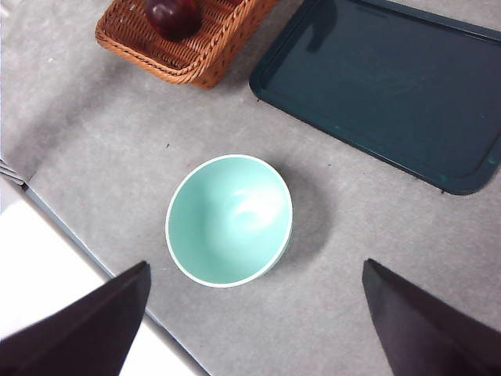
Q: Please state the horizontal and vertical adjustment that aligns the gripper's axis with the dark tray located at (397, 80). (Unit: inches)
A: right: 6 in, up: 2 in
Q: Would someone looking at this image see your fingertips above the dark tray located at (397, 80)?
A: no
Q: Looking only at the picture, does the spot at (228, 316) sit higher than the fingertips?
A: no
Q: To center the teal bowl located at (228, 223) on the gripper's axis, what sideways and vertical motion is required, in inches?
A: left: 1 in, down: 4 in
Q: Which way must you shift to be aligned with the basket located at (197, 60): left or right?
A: left
